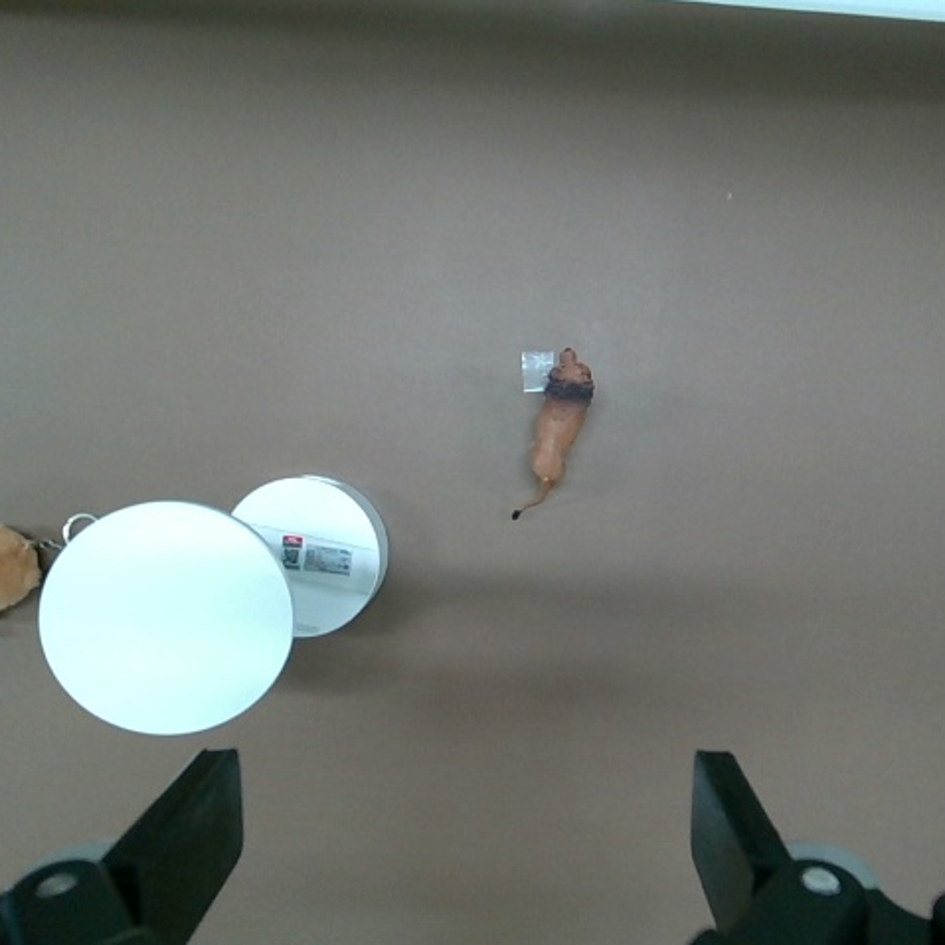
Break down the path from the hand to the lion statue @ (556, 420) into its three gripper-frame parts. Give it in millimeters.
Right 36 mm; up 71 mm; forward 371 mm
